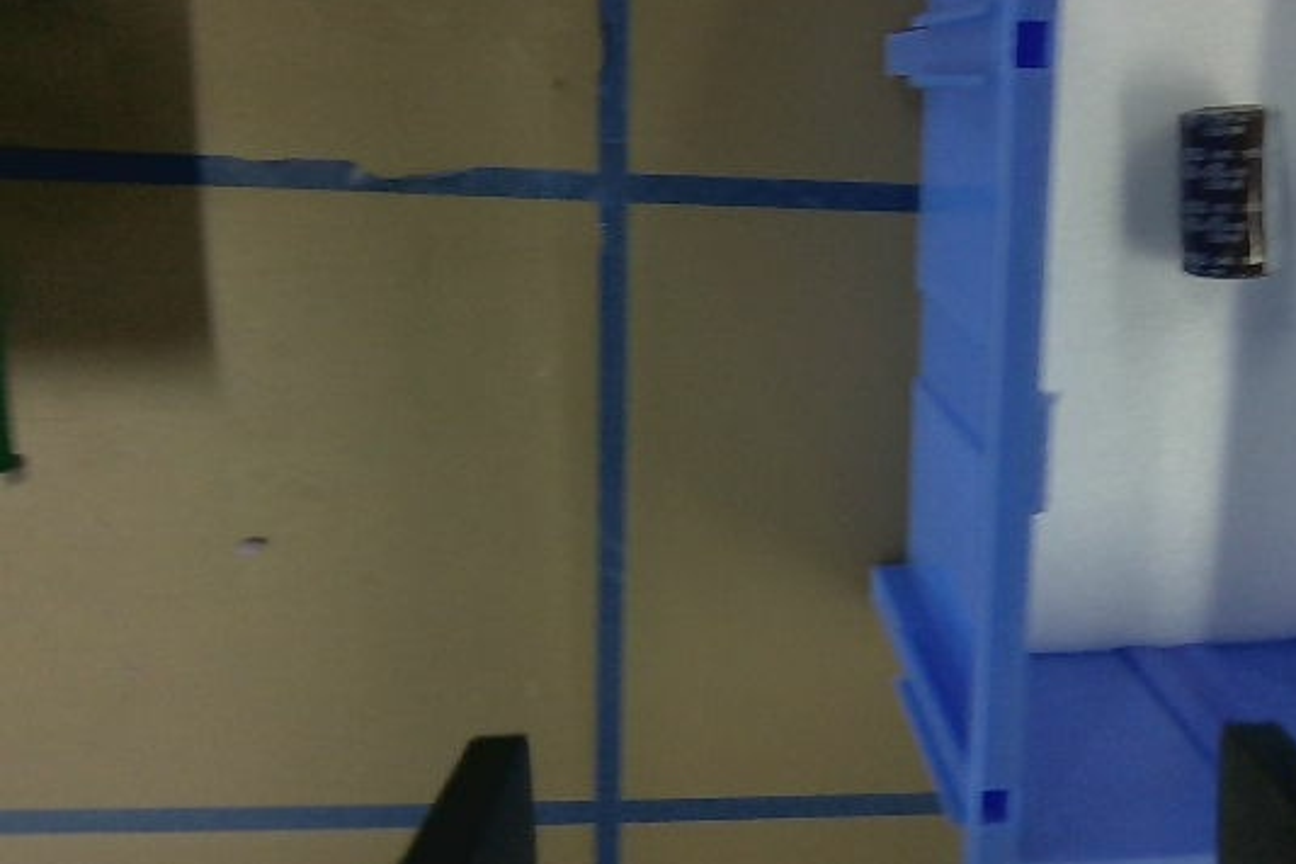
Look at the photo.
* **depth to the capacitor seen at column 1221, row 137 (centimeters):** 36.0
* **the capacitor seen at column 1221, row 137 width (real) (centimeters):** 2.8
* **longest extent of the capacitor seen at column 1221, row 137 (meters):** 0.055
